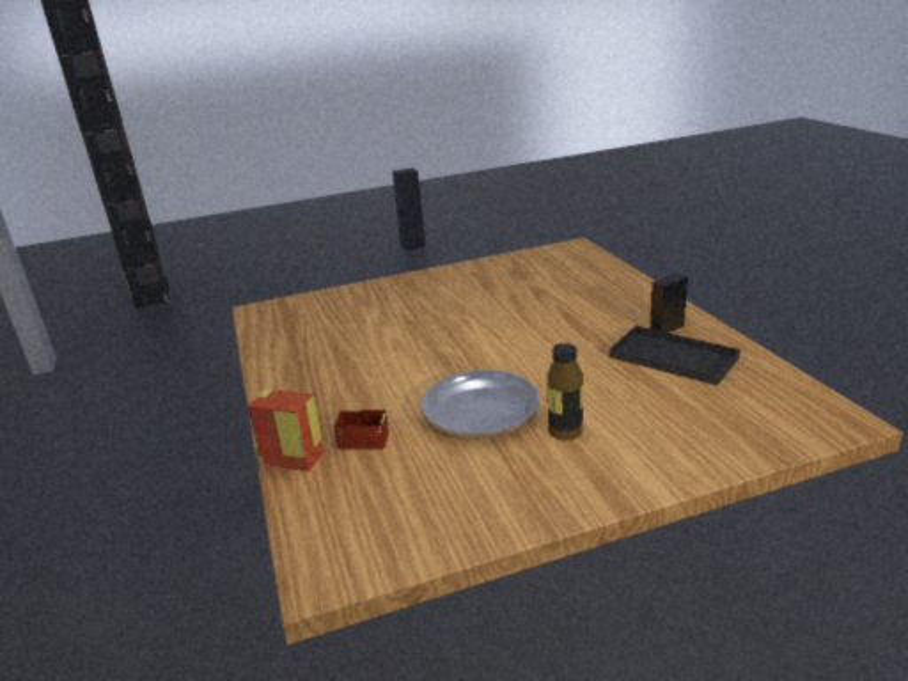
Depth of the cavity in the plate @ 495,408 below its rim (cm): 2.0
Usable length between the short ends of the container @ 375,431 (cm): 6.1
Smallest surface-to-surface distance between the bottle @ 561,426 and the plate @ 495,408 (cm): 2.0
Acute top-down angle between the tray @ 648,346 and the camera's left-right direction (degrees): 38
